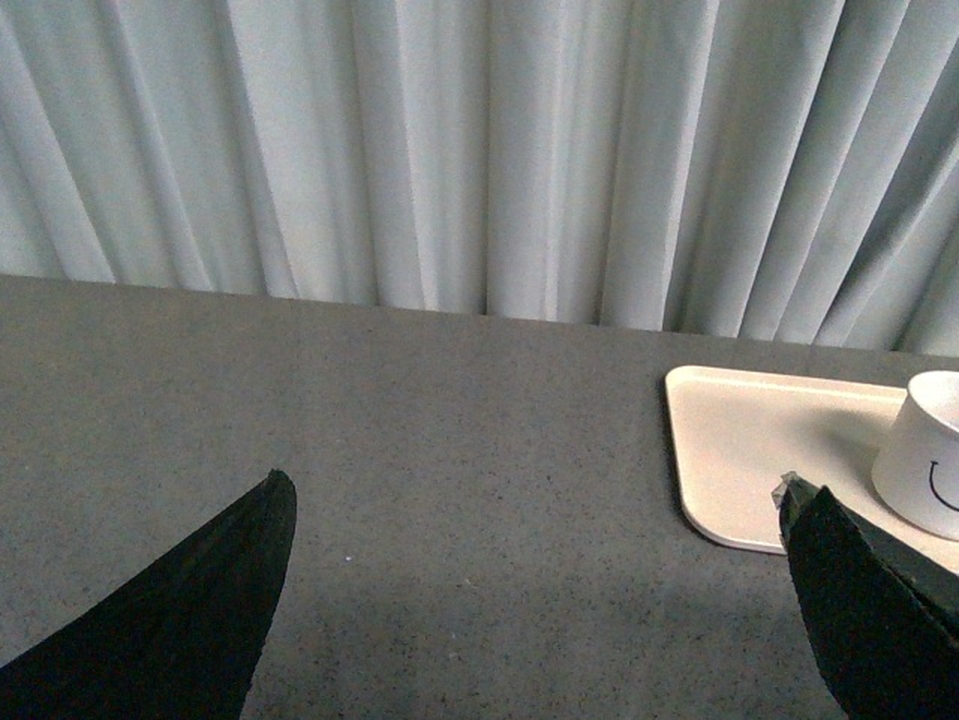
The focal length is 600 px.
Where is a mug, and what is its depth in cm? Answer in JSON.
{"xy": [928, 455], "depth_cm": 38.9}
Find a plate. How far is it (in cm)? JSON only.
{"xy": [749, 452], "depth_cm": 49.5}
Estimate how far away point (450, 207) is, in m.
0.661
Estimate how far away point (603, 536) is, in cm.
41.2
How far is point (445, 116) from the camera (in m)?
0.608
